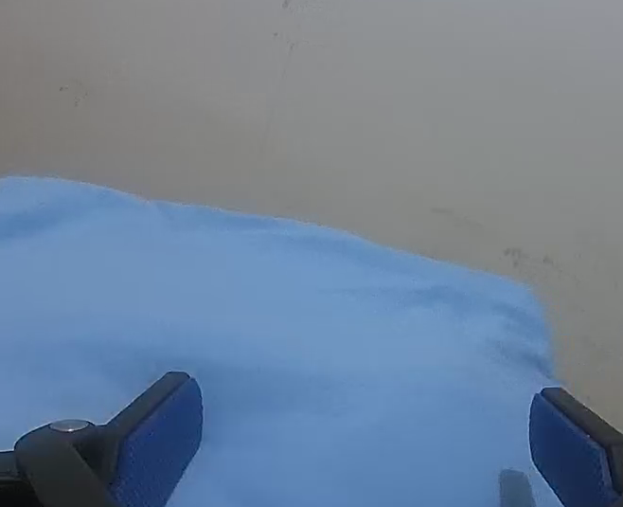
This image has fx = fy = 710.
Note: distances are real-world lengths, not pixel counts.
The estimated distance from pixel (169, 134) to pixel (398, 36) is 41.5 cm.
The estimated distance from pixel (575, 48) to pixel (401, 25) is 27.5 cm.
The picture puts pixel (398, 36) at a depth of 106.7 cm.
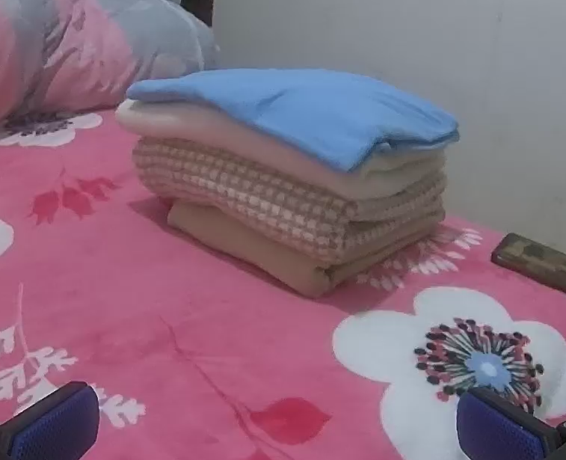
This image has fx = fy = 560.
The estimated distance from pixel (414, 237) to pixel (57, 128) is 62.4 cm.
The estimated distance from pixel (348, 349) to pixel (369, 414) is 7.6 cm.
The picture puts pixel (350, 161) at a depth of 43.4 cm.
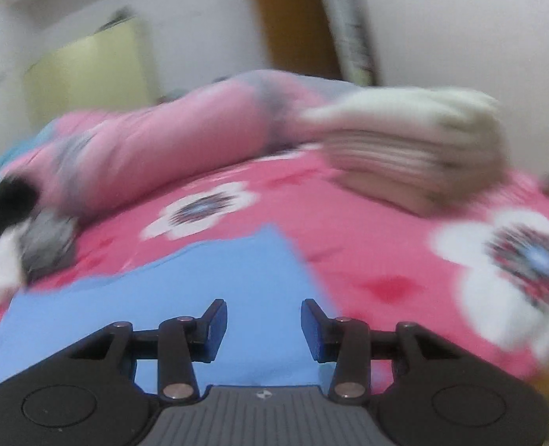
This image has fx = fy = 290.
The estimated distance from pixel (477, 79) to pixel (258, 237) is 136.6 cm.
The estimated distance from pixel (297, 366) to pixel (149, 72) is 251.9 cm.
The picture puts pixel (273, 129) at a depth of 89.9 cm.
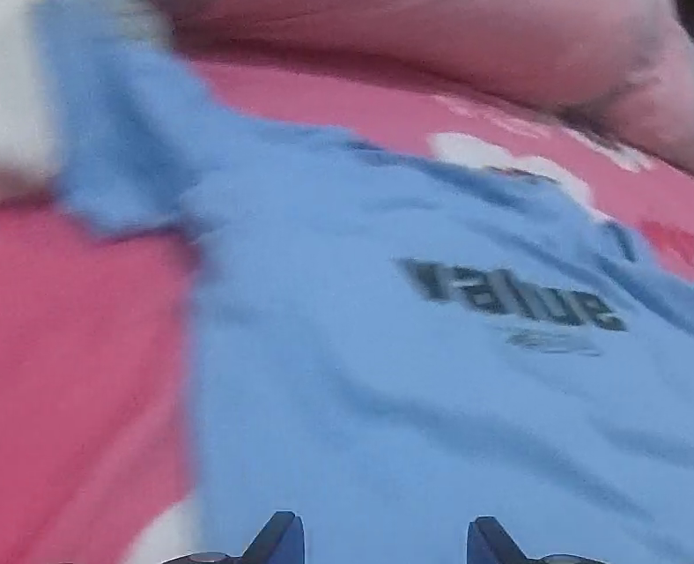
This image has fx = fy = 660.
The estimated distance from pixel (638, 305) to pixel (684, 339) is 4.5 cm.
The estimated distance from pixel (572, 1) to pixel (679, 424) is 58.9 cm.
The picture puts pixel (684, 339) at a depth of 45.3 cm.
